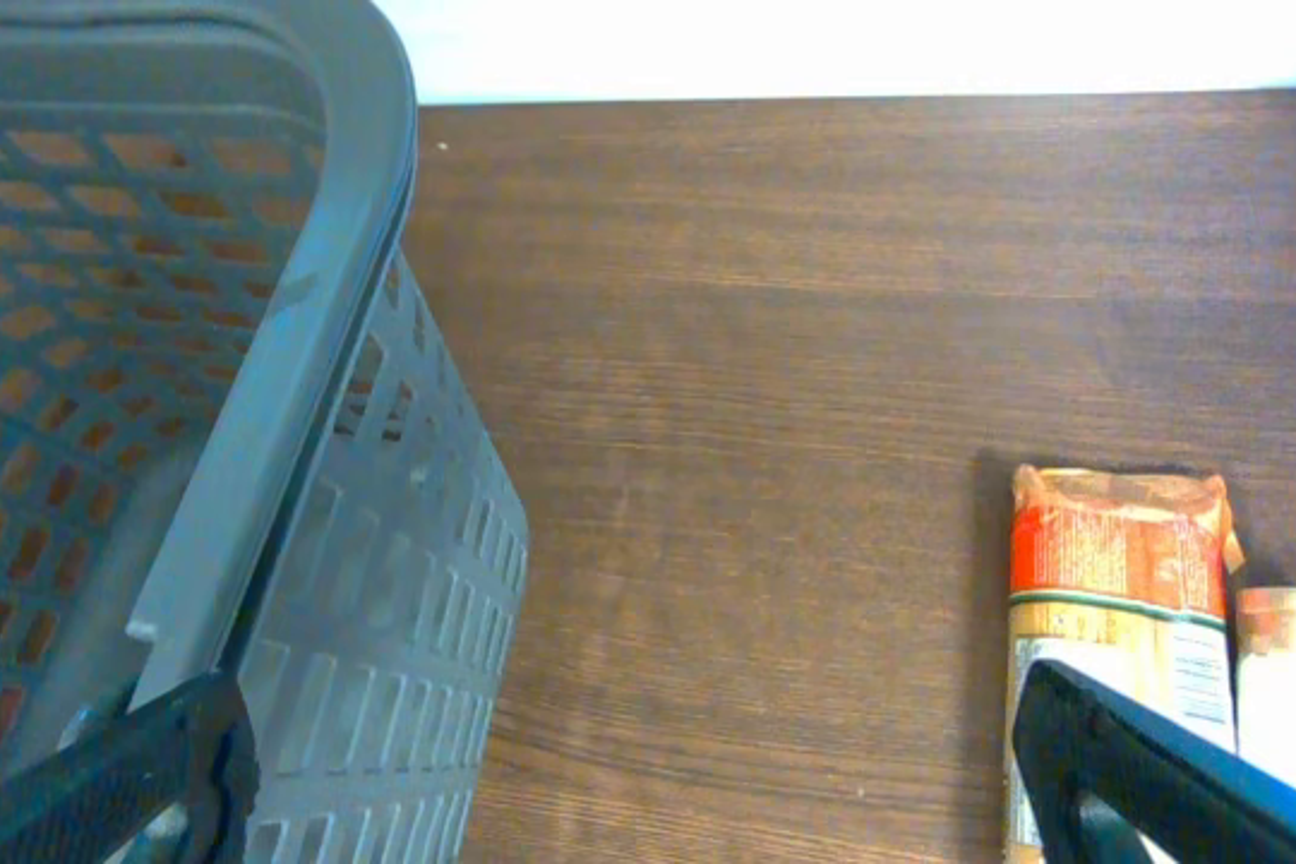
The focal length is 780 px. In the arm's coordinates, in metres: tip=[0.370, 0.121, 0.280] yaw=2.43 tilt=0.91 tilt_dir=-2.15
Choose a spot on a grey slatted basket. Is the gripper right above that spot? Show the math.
Grey slatted basket: pixel (159, 145)
Where the gripper would land: (744, 776)
Offset right in the picture ≈ -0.153 m
Offset up in the picture ≈ 0.165 m
Picture right, in the arm's axes = (cos(yaw), sin(yaw)) = (cos(2.43), sin(2.43)) = (-0.757, 0.653)
Picture up, in the arm's axes = (-sin(yaw), cos(yaw)) = (-0.653, -0.757)
Move = offset right × picture right + offset up × picture up = -0.153 × (-0.757, 0.653) + 0.165 × (-0.653, -0.757) = (0.008, -0.225) m
Goal = tip + move = (0.370, 0.121) + (0.008, -0.225) = (0.378, -0.104) m
Length of the move = √(0.008² + (-0.225)²) = 0.225 m
Lined up (within 0.02 m)? 0.225 ≥ 0.02, so no
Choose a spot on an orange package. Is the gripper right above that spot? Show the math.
Orange package: pixel (1124, 543)
Where the gripper would land: (744, 776)
Offset right in the picture ≈ 0.171 m
Offset up in the picture ≈ 0.092 m
Picture right, in the arm's axes = (cos(yaw), sin(yaw)) = (cos(2.43), sin(2.43)) = (-0.757, 0.653)
Picture up, in the arm's axes = (-sin(yaw), cos(yaw)) = (-0.653, -0.757)
Move = offset right × picture right + offset up × picture up = 0.171 × (-0.757, 0.653) + 0.092 × (-0.653, -0.757) = (-0.190, 0.042) m
Goal = tip + move = (0.370, 0.121) + (-0.190, 0.042) = (0.180, 0.163) m
Length of the move = √((-0.190)² + 0.042²) = 0.195 m
Lined up (within 0.02 m)? 0.195 ≥ 0.02, so no
